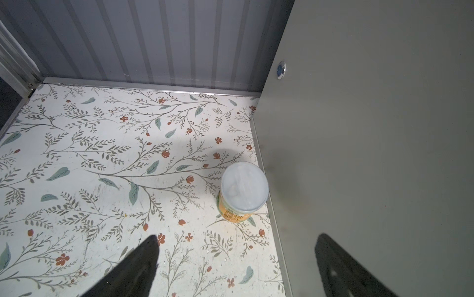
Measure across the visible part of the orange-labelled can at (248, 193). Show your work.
True span ≈ 7.3 cm
Opposite edges: (220, 187), (267, 198)
Span in pixels = √((267 - 220)² + (198 - 187)²) = 48 px
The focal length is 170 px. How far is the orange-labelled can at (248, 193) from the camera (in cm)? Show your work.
Depth = focal length · true span / span in pixels = 170 · 7.3 / 48 = 25.9 cm
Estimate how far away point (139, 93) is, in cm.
41.9
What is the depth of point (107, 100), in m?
0.39
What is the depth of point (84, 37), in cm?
36.1
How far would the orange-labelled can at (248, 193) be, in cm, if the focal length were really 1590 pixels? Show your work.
Depth = focal length · true span / span in pixels = 1590 · 7.3 / 48 = 241.8 cm
